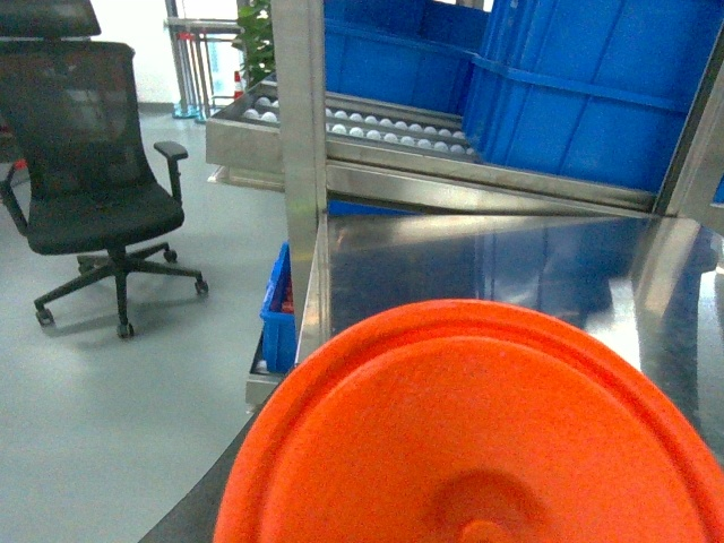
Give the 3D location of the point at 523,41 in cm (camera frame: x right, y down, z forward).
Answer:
(24.3, -38.1, 71.5)

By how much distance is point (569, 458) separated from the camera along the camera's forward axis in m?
0.080

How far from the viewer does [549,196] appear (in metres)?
0.778

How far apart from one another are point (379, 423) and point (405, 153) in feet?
2.317

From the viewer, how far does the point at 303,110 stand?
649 millimetres

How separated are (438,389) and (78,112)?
208.6 centimetres

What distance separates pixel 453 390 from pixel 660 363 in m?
0.440

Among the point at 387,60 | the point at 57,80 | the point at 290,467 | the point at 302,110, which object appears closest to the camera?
the point at 290,467

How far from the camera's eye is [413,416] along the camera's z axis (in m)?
0.084

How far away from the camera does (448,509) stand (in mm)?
79

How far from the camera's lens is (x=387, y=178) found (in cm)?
72.1

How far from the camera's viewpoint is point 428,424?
8.3 cm

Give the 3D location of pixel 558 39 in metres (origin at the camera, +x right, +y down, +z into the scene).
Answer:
(0.295, -0.380, 0.706)

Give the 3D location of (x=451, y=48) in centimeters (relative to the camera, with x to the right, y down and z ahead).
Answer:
(19.0, -54.1, 104.8)

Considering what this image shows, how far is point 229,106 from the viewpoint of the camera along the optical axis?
822 millimetres

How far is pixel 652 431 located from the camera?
80mm

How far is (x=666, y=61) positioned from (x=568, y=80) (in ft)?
0.504

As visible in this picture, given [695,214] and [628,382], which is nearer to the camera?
[628,382]

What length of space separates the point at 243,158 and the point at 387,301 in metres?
0.383

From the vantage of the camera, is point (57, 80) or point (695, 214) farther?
point (57, 80)

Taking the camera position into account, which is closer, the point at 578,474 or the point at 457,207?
the point at 578,474

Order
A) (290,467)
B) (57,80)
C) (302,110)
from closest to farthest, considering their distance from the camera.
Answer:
(290,467) → (302,110) → (57,80)

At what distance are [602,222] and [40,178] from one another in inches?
76.79
